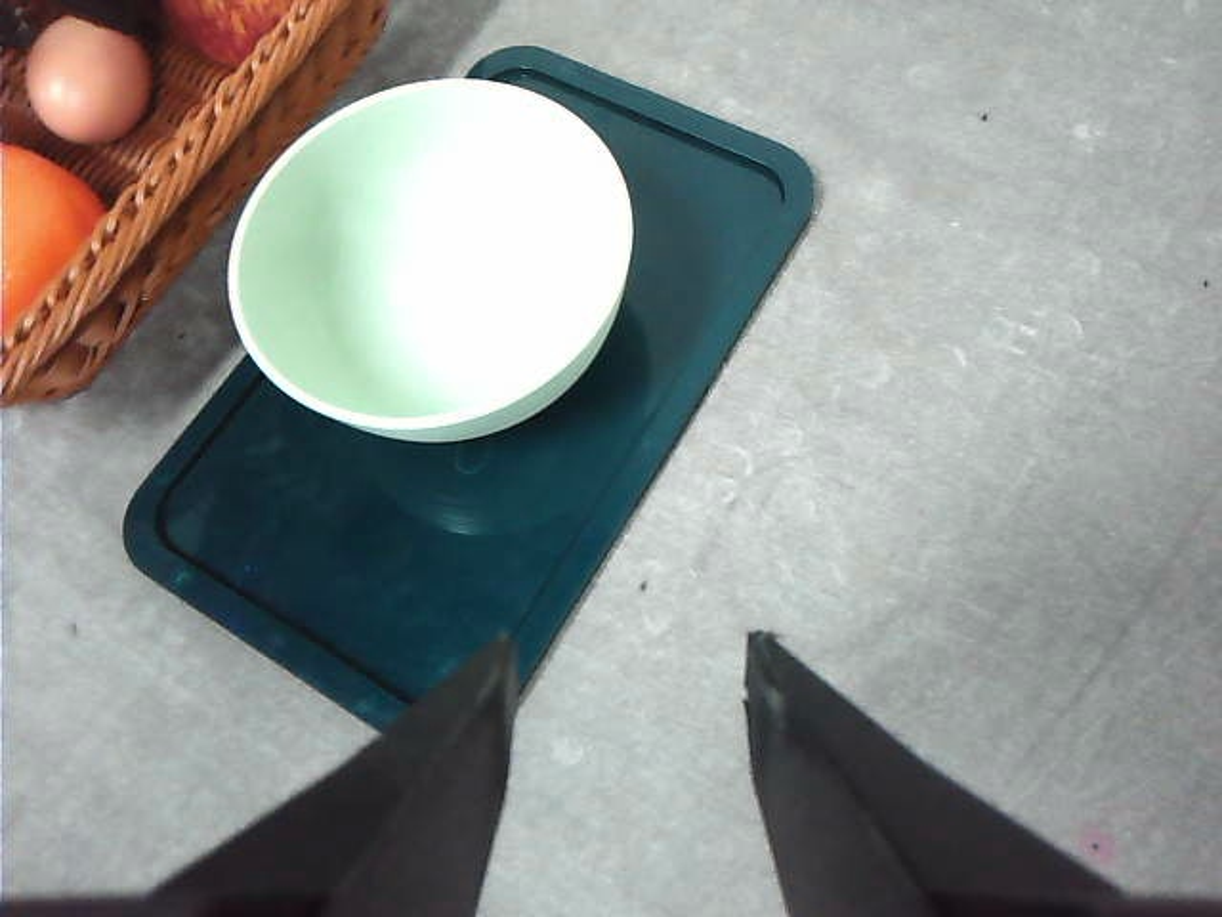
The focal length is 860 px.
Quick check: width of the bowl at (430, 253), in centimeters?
That'd be about 13.1 cm.
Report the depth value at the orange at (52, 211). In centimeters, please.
31.1 cm.
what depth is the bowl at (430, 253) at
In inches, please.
Looks like 13.3 in.
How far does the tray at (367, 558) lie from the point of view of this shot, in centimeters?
It's 30.9 cm away.
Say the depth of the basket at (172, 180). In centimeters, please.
About 30.6 cm from the camera.
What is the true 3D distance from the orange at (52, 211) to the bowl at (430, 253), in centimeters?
That's roughly 13.2 cm.
